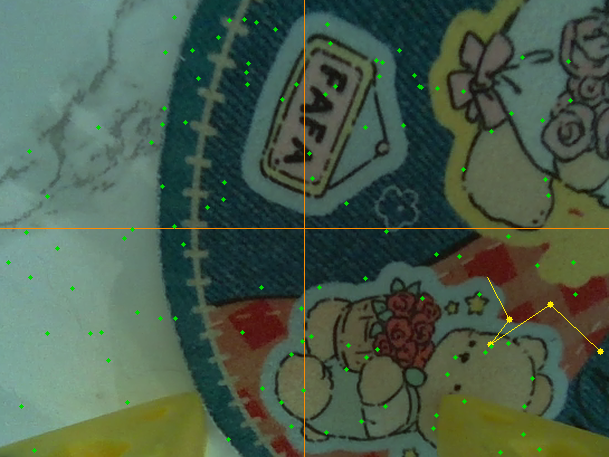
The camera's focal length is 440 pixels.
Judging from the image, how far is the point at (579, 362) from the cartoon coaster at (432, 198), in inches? 2.0 inches
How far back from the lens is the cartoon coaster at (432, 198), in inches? 3.1 inches
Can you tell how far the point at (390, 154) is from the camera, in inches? 3.0 inches
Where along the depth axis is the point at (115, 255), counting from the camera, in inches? 3.2 inches
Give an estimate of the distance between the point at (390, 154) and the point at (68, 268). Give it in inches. 2.5 inches
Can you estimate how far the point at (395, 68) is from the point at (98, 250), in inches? 2.4 inches
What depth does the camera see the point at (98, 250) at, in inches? 3.2 inches
